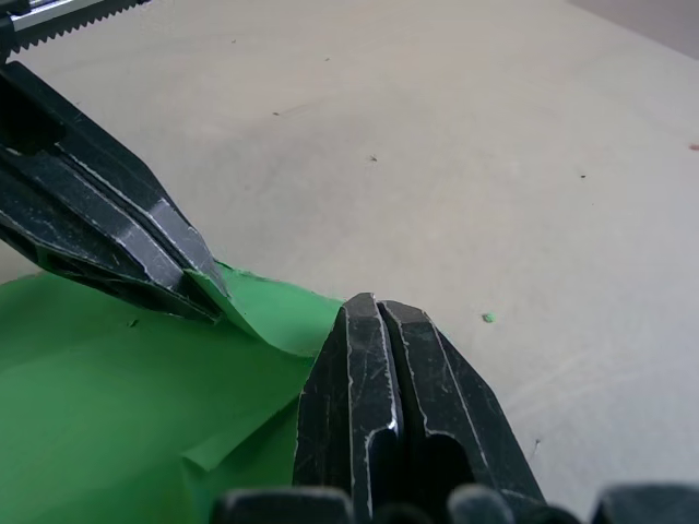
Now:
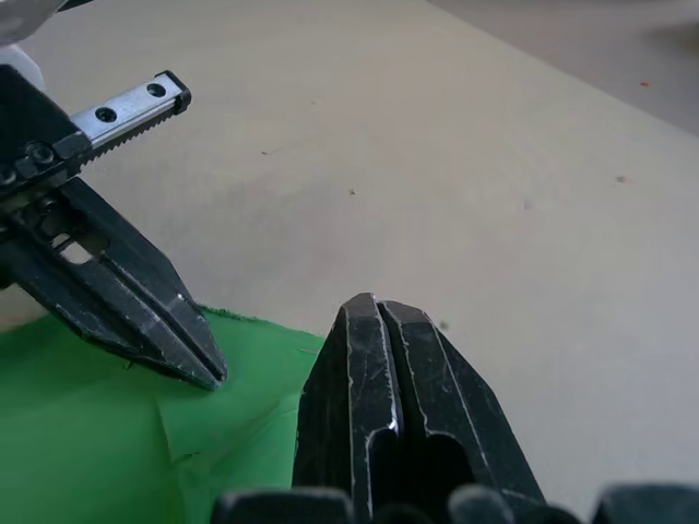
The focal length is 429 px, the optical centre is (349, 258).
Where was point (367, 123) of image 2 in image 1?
[392, 81]
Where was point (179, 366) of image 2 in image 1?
moved
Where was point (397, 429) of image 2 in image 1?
on the gripper
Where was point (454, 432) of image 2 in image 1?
on the gripper
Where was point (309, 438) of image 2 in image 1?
on the gripper
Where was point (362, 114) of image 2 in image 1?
[385, 70]
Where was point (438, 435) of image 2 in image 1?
on the gripper
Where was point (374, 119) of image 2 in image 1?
[399, 76]
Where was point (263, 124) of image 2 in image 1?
[274, 80]
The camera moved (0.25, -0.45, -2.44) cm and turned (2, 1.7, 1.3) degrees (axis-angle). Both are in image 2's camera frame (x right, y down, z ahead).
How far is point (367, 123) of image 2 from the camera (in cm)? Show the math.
In image 1: (392, 81)
Lens distortion: small
Without the rotation = (392, 81) rotated by (-2, -1.7, -1.3) degrees = (375, 98)
Parallax in y = 98 - 123 = -25 px
Pixels from centre = 98 - 258 = -160 px
Depth = (focal length * move down - pixels from centre * move ahead) / parallax = (429 * (-0.45) - (-160) * (-2.44)) / (-25) = (-193.05 - 390.4) / (-25) = -583.45 / (-25) = 23.3 cm
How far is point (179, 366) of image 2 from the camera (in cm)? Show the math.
In image 1: it moved, so can't triangulate
Depth by eye: about 12.7 cm
